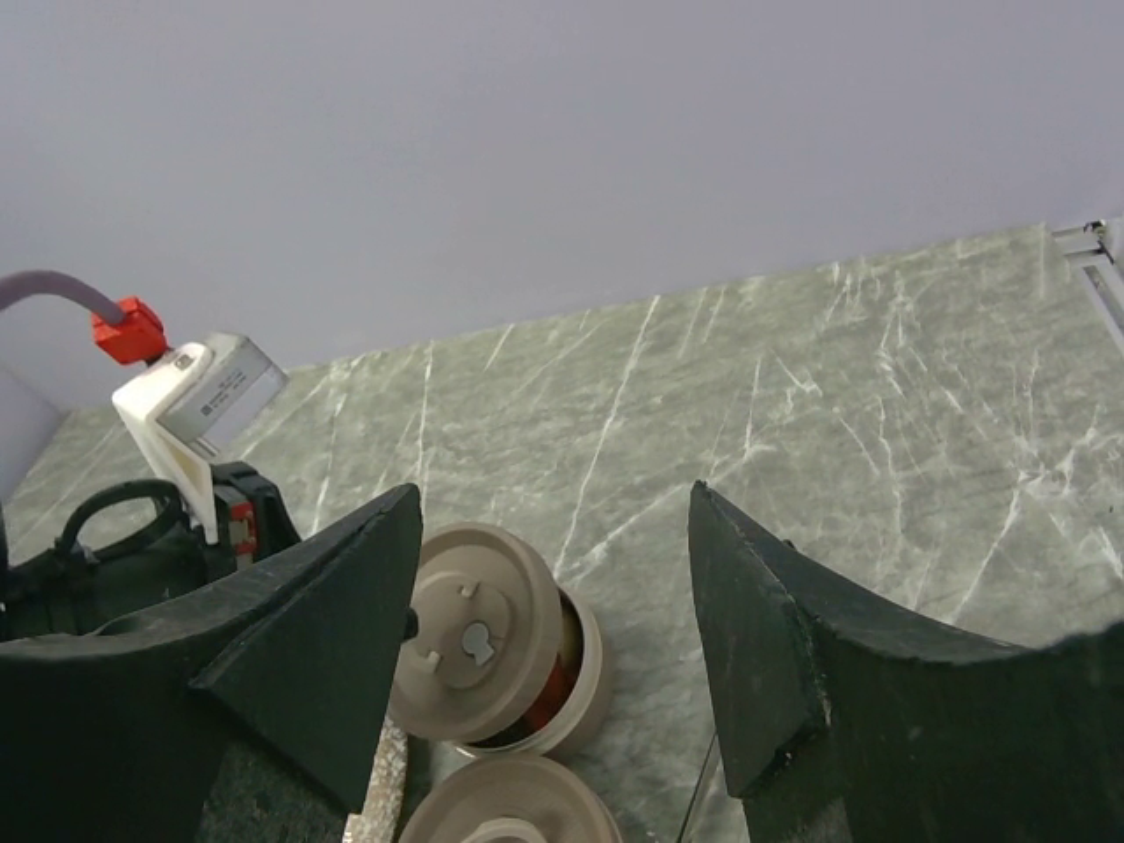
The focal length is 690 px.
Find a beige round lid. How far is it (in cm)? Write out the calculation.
Position in the image: (478, 662)
Endpoints: (460, 740), (504, 530)
Span in the image = sqrt((504 - 460)**2 + (740 - 530)**2) = 215 px
True span ~ 10.9 cm
Distance from the camera = focal length * true span / span in the image = 690 * 10.9 / 215 = 35.0 cm
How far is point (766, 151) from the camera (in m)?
0.546
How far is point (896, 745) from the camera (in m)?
0.055
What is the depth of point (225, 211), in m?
0.645
